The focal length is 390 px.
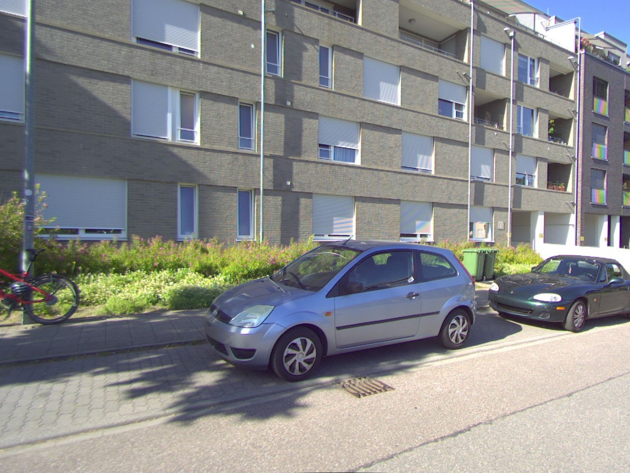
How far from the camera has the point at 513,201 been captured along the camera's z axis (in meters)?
21.5

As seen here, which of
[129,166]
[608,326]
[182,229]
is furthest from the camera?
[182,229]

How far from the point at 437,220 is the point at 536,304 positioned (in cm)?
1283

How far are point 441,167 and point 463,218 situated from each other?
2.87m

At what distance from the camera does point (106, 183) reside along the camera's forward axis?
12544 millimetres

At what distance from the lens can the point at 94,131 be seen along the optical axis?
12.2 m

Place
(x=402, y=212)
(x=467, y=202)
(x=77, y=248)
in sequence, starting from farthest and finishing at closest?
1. (x=467, y=202)
2. (x=402, y=212)
3. (x=77, y=248)

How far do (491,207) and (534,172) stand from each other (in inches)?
181

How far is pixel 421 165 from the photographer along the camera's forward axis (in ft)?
60.7

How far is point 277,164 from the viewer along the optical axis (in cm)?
1491

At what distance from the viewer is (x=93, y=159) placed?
1220 centimetres

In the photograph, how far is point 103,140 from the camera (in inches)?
485

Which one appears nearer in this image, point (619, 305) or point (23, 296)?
point (23, 296)

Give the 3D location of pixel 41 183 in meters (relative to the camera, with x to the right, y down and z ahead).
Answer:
(-7.84, -1.46, 11.78)

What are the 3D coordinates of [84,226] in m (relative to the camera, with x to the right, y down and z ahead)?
(-6.97, -0.29, 12.36)

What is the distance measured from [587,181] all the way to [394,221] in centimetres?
1675

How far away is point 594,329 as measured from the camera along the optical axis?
6445mm

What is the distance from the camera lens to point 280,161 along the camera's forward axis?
15.0 meters

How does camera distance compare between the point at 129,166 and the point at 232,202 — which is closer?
the point at 129,166

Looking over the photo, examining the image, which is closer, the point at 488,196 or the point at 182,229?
the point at 182,229

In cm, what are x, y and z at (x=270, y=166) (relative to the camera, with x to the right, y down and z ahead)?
(-166, -252, 1476)

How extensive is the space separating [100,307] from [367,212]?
460 inches

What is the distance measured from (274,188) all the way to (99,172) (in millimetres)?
5617
